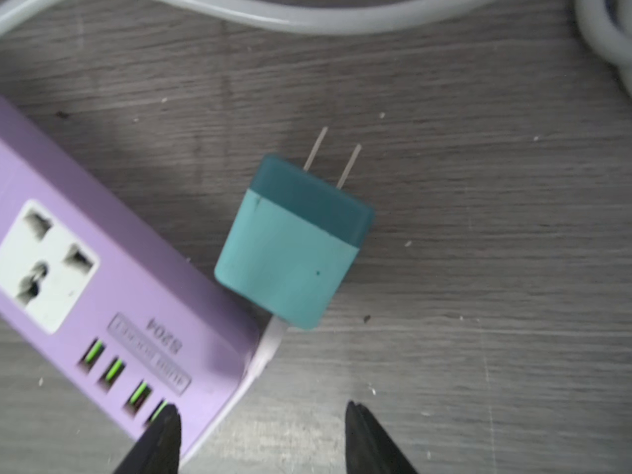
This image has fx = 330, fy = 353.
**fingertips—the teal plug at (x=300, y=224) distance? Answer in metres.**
0.054 m in a straight line.

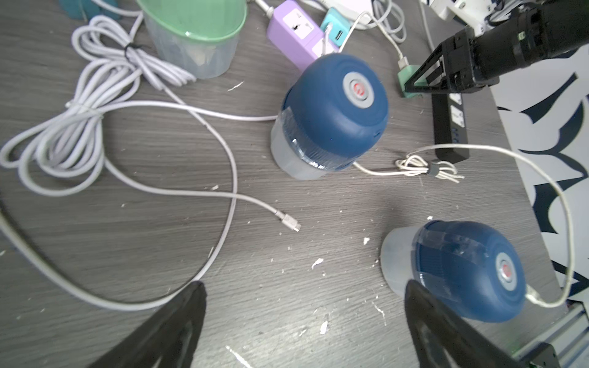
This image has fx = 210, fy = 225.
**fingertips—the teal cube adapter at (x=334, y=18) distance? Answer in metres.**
0.335 m in a straight line.

